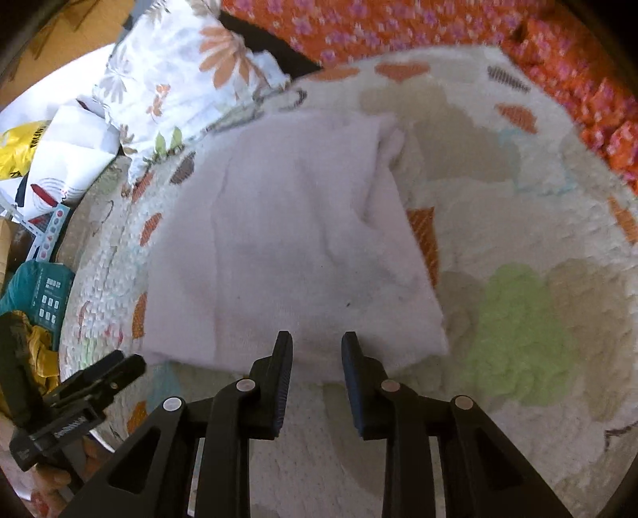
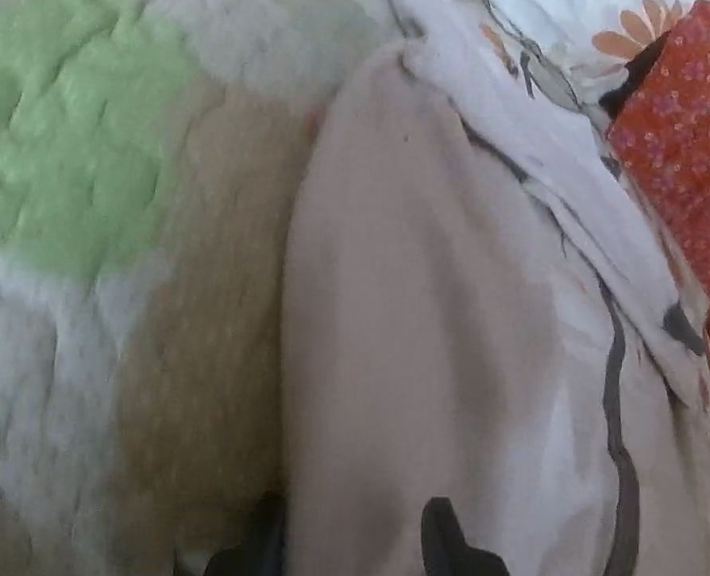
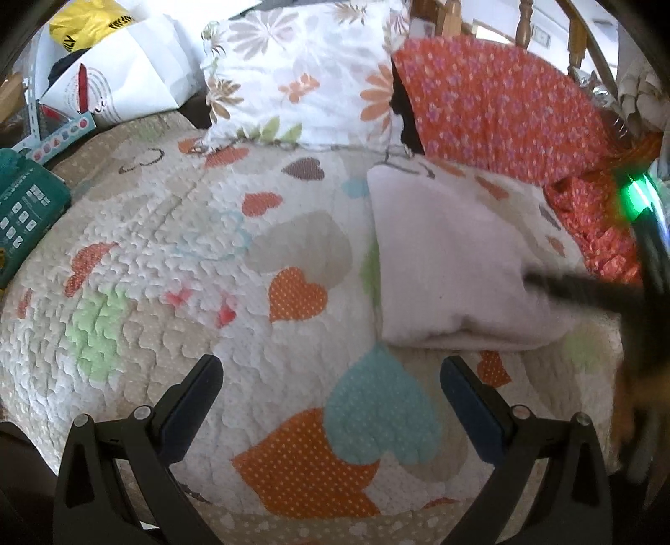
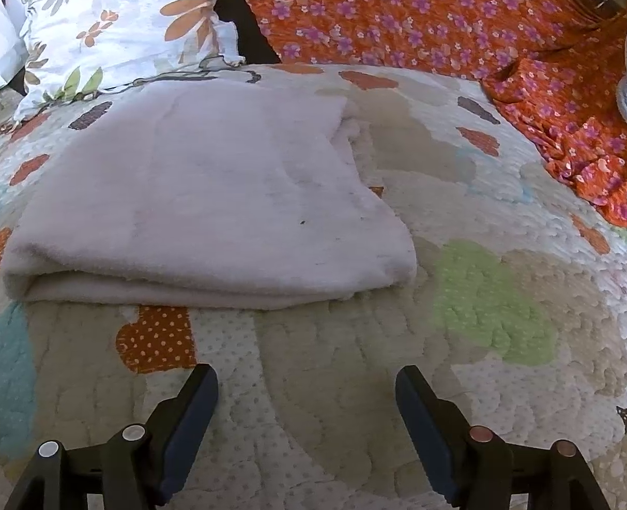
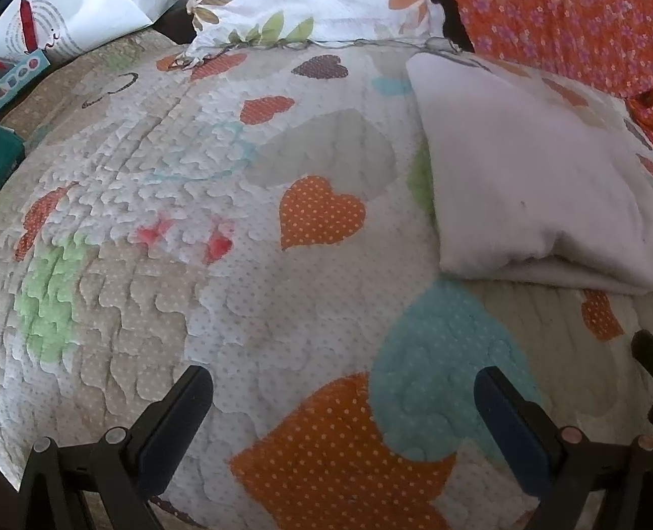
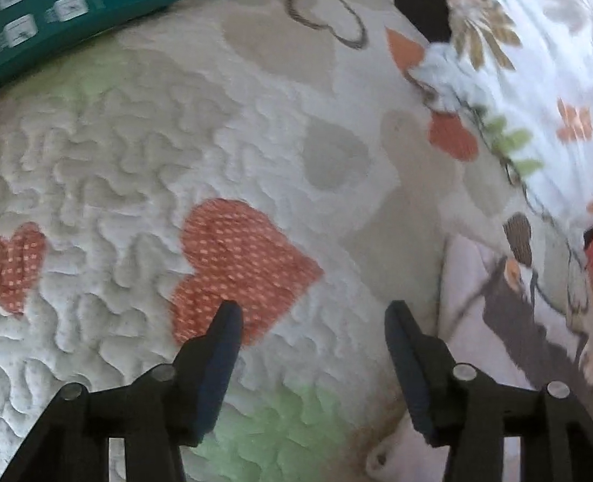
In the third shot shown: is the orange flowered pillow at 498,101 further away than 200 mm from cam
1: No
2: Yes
2
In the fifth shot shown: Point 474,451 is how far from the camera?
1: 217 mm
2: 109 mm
2
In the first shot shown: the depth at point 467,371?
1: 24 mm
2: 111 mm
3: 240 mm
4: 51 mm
2
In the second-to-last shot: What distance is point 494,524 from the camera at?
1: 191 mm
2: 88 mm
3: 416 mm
2
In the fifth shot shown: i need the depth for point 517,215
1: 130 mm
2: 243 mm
1
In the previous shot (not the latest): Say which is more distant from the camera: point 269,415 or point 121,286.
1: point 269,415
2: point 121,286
2
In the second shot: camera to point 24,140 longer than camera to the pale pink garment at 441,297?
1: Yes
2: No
2
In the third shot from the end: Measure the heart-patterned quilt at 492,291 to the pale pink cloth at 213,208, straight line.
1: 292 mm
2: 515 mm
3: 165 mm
3
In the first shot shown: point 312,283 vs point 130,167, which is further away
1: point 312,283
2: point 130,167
2
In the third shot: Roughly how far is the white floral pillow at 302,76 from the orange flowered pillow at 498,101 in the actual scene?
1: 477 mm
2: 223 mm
1
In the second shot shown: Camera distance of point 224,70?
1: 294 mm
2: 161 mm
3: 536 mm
2
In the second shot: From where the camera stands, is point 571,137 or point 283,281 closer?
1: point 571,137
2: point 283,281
2
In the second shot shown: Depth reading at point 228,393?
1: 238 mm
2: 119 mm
2
